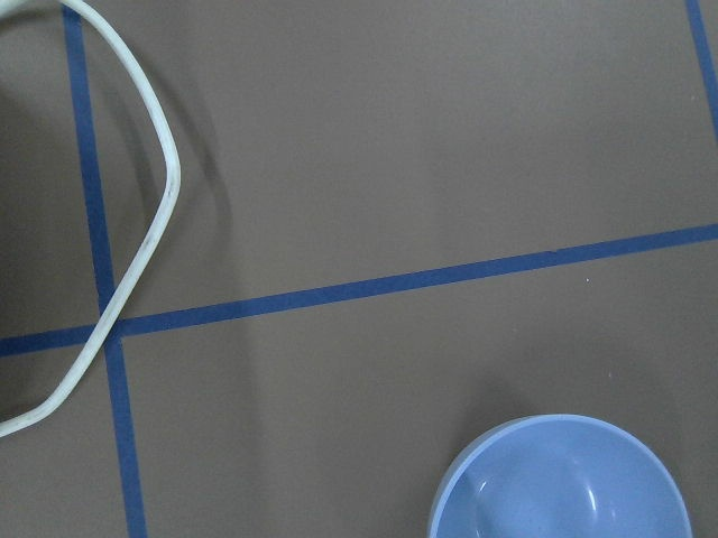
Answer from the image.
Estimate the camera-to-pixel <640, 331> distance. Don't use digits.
Three hundred three millimetres
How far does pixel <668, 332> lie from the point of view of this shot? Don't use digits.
Three hundred five millimetres
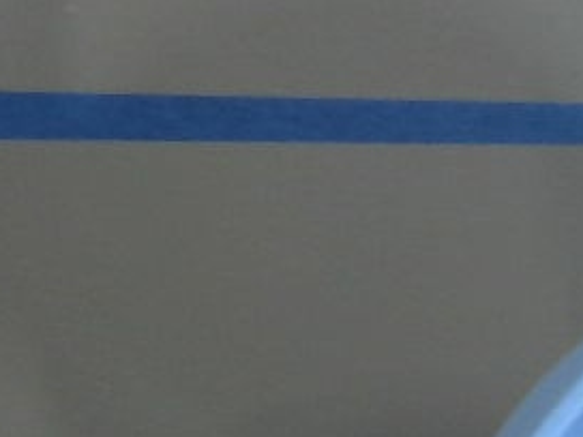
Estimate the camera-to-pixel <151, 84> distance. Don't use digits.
Two hundred eleven millimetres
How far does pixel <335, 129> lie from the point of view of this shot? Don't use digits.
Two hundred nineteen millimetres
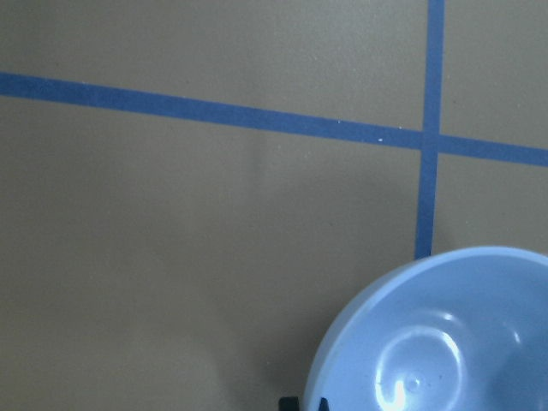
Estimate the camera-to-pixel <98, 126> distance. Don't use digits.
One hundred seventy-six millimetres
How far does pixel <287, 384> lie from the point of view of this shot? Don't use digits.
One hundred ninety-one millimetres
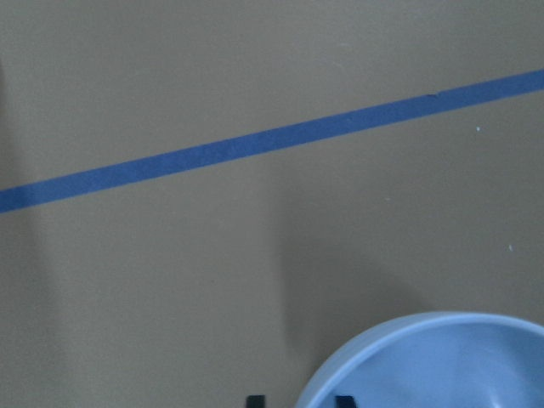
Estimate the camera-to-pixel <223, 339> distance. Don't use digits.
One hundred eighty-six millimetres
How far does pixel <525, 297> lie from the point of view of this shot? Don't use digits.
One hundred ninety-nine millimetres
